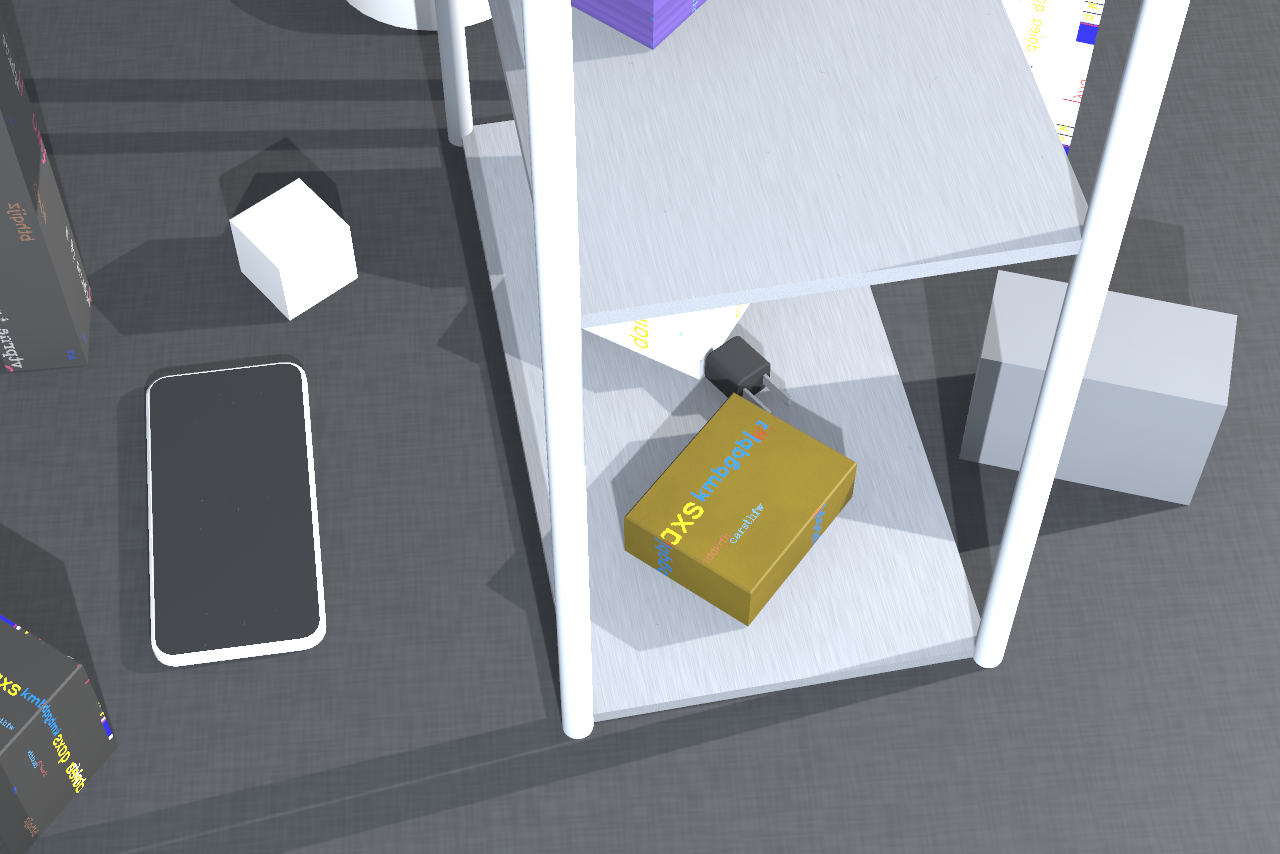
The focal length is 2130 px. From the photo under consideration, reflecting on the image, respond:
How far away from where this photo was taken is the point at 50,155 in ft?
3.610

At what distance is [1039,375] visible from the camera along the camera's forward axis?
928mm

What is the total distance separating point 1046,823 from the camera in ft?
2.899

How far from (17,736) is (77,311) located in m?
0.252

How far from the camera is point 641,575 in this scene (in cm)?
94.5

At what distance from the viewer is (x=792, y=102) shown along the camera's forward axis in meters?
0.740

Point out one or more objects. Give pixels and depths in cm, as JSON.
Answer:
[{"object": "block", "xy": [1124, 393], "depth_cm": 92.4}, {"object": "cube", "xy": [294, 248], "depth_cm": 101.0}]

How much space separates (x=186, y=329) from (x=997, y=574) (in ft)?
1.360

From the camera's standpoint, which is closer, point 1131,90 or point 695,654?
point 1131,90

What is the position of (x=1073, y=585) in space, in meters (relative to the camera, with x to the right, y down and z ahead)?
(0.193, 0.071, 0.951)

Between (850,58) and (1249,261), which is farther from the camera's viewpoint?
(1249,261)

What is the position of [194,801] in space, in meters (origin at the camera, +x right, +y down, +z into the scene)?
(-0.185, 0.156, 0.888)

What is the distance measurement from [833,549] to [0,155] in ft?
1.306

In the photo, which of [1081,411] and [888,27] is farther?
[1081,411]

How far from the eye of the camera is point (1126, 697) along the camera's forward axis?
0.918 metres

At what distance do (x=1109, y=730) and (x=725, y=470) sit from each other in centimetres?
19.9

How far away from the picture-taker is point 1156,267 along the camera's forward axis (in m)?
1.059

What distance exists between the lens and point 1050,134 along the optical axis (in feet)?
2.401
